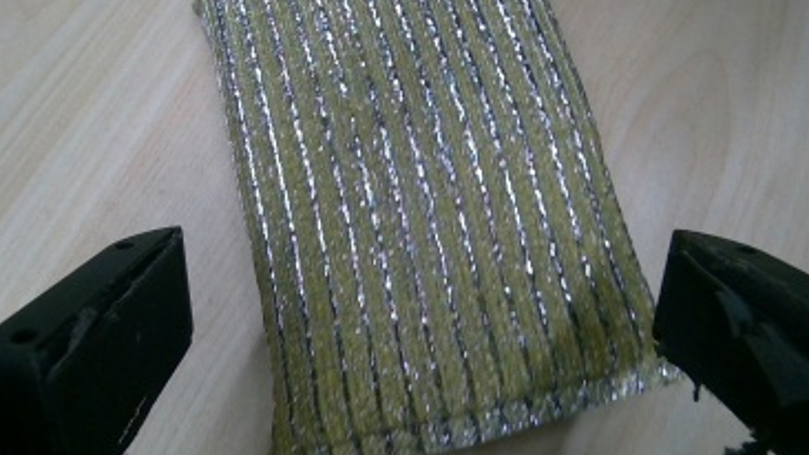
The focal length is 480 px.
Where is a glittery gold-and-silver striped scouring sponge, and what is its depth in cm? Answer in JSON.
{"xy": [458, 299], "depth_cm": 11.4}
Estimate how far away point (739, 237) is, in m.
0.118
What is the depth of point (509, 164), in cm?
12.1
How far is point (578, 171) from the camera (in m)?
0.121
